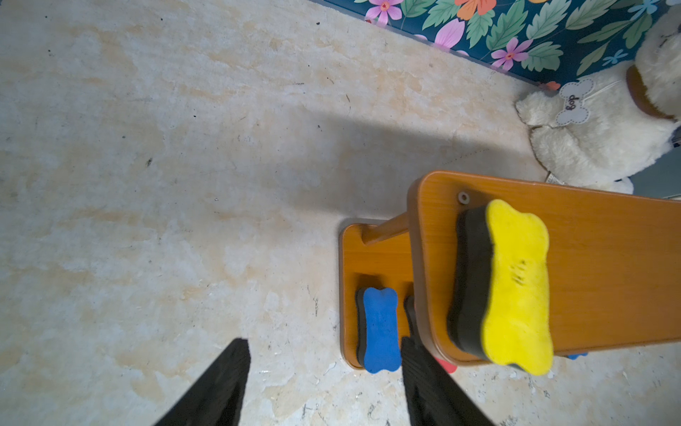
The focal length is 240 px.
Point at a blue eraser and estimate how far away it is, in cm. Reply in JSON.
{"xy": [379, 355], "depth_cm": 21.7}
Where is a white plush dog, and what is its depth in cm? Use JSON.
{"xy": [611, 141], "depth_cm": 31.4}
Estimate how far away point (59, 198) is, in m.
0.209
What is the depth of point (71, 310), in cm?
19.3
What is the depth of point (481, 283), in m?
0.109
